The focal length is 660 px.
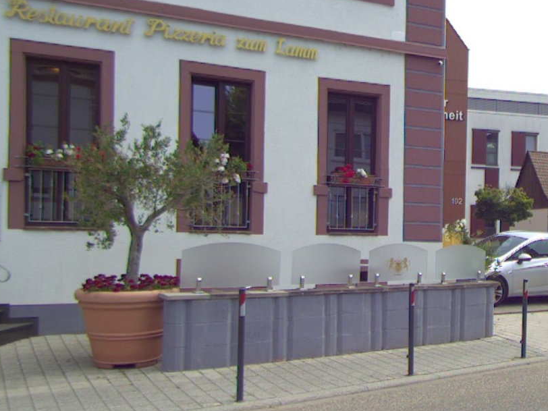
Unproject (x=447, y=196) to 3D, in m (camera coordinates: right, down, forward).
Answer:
(6.36, -0.33, 23.98)

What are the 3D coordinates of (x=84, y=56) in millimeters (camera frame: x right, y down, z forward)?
(-2597, -2032, 10456)

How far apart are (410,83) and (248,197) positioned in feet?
11.3

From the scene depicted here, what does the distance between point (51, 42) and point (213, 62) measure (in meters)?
2.15

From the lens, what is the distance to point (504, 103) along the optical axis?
53.6 metres

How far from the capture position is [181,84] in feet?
34.7

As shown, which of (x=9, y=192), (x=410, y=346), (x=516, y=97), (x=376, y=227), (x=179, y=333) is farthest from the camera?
(x=516, y=97)

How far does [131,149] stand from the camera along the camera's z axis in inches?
341

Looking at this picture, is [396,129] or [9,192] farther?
[396,129]

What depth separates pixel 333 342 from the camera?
8.50 metres

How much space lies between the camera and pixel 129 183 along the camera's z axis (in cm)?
818

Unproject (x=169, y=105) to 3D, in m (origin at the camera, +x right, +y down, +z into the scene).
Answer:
(-1.46, -1.41, 10.53)

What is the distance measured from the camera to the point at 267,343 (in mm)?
8081

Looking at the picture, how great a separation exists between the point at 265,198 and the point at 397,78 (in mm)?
3085

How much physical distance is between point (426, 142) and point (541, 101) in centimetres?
4738

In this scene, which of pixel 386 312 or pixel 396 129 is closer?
pixel 386 312

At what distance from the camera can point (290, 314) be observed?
324 inches

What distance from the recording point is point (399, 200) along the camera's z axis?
37.3 feet

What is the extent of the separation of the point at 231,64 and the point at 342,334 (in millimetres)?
4540

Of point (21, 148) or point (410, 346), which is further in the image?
point (21, 148)

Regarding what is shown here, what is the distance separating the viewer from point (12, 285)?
1003 cm

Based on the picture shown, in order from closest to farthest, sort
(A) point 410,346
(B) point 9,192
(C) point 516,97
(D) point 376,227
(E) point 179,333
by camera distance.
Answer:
(E) point 179,333
(A) point 410,346
(B) point 9,192
(D) point 376,227
(C) point 516,97

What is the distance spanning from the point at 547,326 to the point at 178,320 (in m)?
5.72
